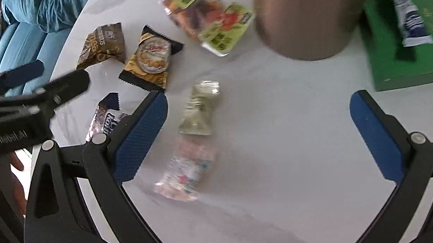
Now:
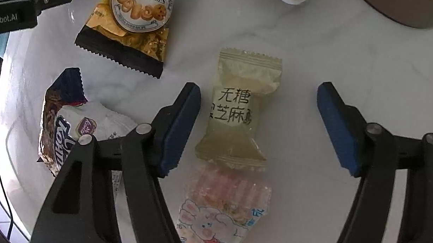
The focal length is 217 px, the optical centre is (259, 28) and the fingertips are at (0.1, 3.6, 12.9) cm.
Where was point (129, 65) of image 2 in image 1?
[148, 89]
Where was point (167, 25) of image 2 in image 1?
[166, 70]
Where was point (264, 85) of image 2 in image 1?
[210, 93]
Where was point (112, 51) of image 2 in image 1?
[139, 82]
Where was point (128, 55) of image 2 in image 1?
[147, 85]
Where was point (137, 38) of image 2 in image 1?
[151, 76]
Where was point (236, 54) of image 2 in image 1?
[200, 82]
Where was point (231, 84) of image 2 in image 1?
[196, 94]
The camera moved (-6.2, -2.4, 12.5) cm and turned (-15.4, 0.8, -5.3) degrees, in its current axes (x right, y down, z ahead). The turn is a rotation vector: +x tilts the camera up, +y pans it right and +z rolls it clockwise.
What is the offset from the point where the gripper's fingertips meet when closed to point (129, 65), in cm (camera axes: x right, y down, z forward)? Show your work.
Same point in image 1: (148, 89)
Lens distortion: too large to triangulate
Depth by eye ≈ 11.4 cm
Right of the camera ≈ -7.9 cm
Down from the camera ≈ 2.3 cm
From the fingertips = (right, down, depth) - fingertips = (-7.9, 2.3, 11.4) - (0.1, 3.6, 12.9) = (-8.0, -1.3, -1.5) cm
Would closing now pinch that exact spot? no
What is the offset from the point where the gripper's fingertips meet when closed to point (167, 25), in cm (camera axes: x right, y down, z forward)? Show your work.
Same point in image 1: (166, 70)
Lens distortion: too large to triangulate
Depth by eye ≈ 12.8 cm
Right of the camera ≈ -5.8 cm
Down from the camera ≈ -0.2 cm
From the fingertips = (right, down, depth) - fingertips = (-5.8, -0.2, 12.8) - (0.1, 3.6, 12.9) = (-5.9, -3.8, -0.1) cm
Would closing now pinch that exact spot? no
